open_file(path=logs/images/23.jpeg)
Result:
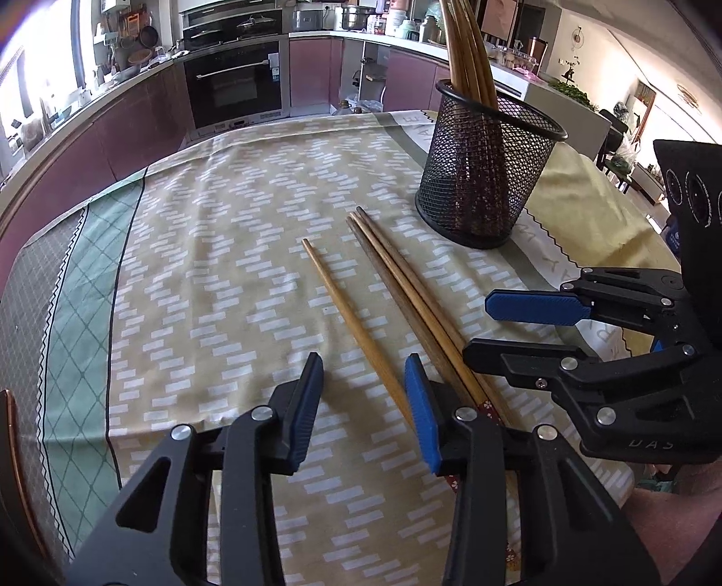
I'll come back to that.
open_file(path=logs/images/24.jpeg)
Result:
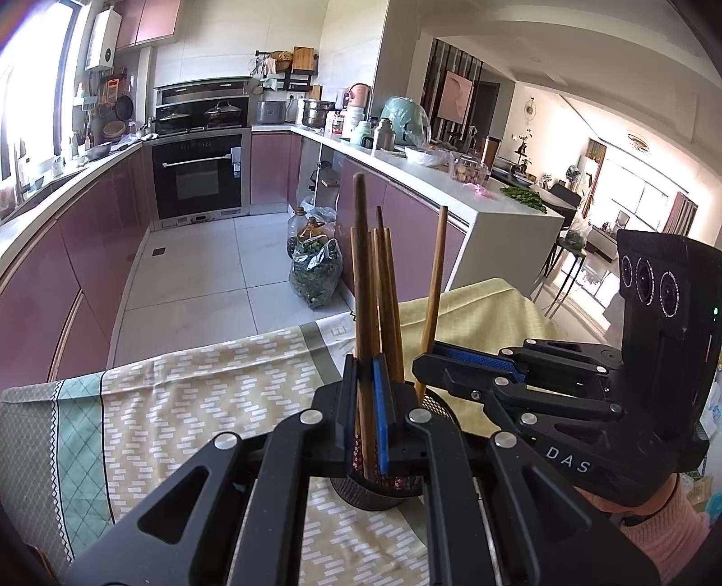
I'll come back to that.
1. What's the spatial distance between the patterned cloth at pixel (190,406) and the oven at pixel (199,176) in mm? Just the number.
2184
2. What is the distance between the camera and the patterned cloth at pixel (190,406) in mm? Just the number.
232
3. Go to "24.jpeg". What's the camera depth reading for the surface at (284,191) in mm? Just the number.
2264
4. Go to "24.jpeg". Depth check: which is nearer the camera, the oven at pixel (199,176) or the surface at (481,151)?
surface at (481,151)
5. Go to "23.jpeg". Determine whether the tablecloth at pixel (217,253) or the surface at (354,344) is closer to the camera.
surface at (354,344)
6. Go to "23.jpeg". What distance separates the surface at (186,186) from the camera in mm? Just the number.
204
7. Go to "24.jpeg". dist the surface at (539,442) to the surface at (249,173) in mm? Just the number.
2391
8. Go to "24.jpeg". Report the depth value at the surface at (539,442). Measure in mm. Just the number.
79
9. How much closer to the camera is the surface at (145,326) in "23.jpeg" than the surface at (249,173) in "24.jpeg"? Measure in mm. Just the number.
1866
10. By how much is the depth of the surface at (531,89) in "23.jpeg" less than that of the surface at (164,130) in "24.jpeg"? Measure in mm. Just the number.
1040
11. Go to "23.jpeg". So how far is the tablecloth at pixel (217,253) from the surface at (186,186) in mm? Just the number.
106
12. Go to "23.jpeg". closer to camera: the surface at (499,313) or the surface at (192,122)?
surface at (499,313)
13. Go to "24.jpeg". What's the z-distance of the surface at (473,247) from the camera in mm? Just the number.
699
